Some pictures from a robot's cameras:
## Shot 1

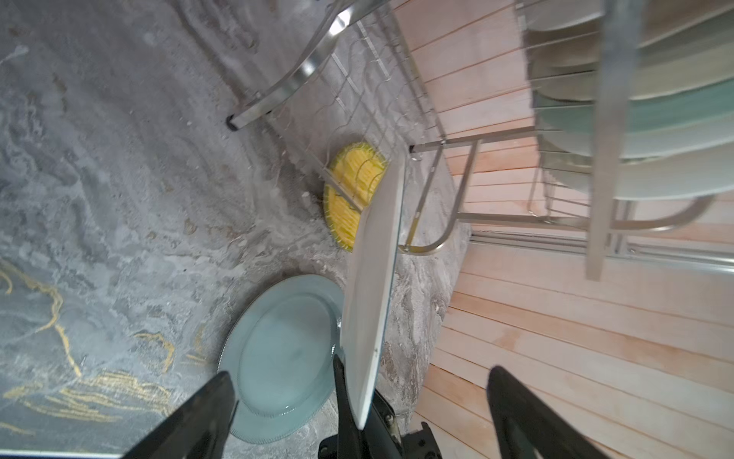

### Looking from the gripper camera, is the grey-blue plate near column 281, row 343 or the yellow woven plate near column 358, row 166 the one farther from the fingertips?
the yellow woven plate

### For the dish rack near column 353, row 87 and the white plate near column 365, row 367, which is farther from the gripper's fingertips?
the dish rack

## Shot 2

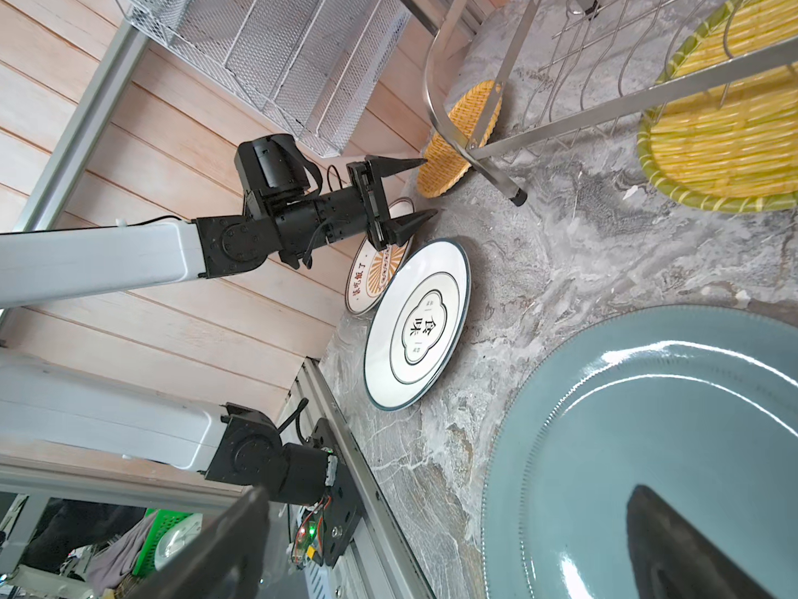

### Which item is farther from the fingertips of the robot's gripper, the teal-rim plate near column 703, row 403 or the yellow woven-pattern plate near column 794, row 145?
the yellow woven-pattern plate

